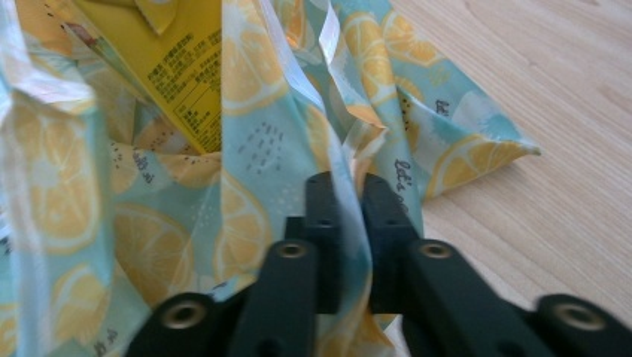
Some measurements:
Query: whether pixel 585,274 is farther from the viewer than pixel 611,33
Reply YES or NO.
Result: NO.
Query: 76 mm — is pixel 455,201 closer than that to the camera? Reply YES or NO.
Result: NO.
Query: Range to pixel 531,20? No need to be exact.
Result: 191 mm.
